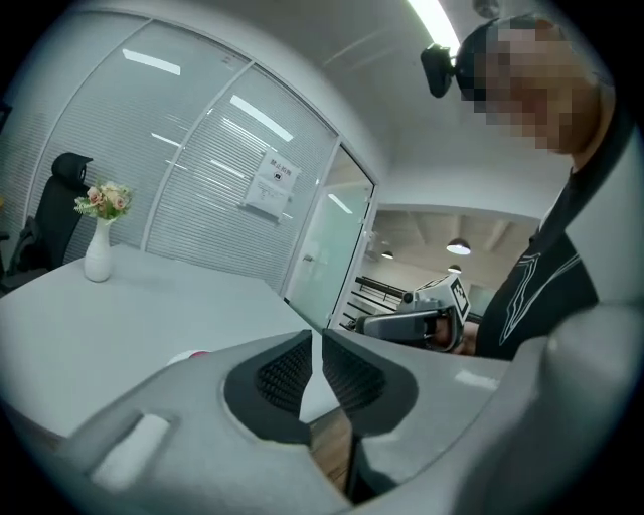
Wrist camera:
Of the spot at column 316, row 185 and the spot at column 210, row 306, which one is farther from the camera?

the spot at column 316, row 185

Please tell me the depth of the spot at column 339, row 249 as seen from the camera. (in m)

2.10 m

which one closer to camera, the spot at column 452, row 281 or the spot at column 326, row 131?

the spot at column 452, row 281

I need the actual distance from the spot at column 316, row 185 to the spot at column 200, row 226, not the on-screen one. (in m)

1.04 m

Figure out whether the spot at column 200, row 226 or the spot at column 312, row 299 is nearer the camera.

the spot at column 200, row 226

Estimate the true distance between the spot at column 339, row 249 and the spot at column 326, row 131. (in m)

1.46 m

